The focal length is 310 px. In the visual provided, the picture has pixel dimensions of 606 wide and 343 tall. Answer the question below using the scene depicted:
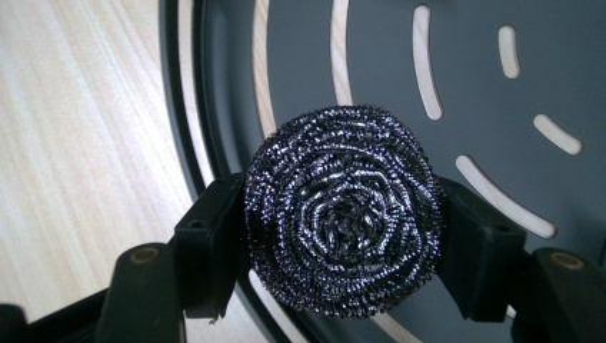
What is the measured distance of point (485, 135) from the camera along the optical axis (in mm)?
150

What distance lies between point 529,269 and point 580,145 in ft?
0.407

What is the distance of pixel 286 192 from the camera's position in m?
0.071

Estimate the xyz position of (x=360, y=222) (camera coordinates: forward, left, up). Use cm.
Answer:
(6.7, -1.3, -1.1)

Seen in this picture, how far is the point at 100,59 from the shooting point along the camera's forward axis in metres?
0.168

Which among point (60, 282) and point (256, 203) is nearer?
point (256, 203)

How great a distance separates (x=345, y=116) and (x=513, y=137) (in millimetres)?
118

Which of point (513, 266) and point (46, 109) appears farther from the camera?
point (46, 109)

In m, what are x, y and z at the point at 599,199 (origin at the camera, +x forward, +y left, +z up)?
(0.144, -0.139, -0.013)

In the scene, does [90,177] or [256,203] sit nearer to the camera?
[256,203]

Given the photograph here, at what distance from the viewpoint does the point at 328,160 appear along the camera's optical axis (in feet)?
0.229

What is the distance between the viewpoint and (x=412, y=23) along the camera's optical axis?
15.2cm

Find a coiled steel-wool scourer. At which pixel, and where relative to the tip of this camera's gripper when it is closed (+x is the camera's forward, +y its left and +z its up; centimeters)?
(343,210), offset (-4.5, 0.0, -0.2)

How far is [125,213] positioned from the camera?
0.547 feet

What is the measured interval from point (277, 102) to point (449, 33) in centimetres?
9.0

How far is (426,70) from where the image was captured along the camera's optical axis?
0.152 meters

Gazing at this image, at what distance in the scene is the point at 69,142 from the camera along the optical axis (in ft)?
0.557

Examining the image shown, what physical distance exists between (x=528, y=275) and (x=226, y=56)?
151 mm
